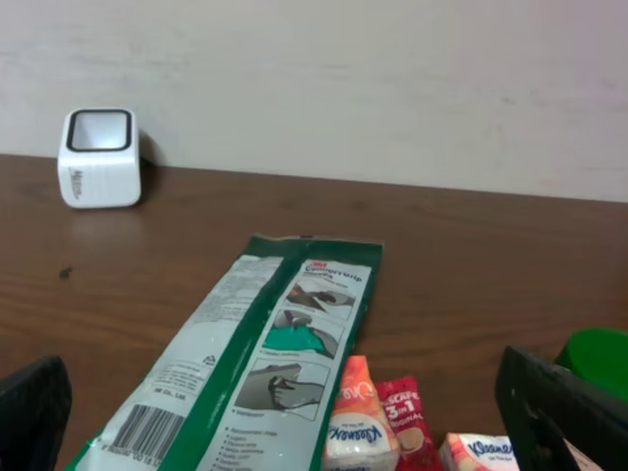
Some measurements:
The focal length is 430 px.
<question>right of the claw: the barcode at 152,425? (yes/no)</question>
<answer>No.</answer>
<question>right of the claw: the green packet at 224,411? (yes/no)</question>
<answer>No.</answer>
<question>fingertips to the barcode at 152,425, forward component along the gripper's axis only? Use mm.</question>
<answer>About 106 mm.</answer>
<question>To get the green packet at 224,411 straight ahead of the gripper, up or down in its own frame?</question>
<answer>Down.</answer>
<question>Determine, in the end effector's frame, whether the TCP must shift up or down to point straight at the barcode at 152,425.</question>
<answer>Down.</answer>
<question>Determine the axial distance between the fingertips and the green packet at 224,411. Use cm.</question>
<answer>About 11.4 cm.</answer>
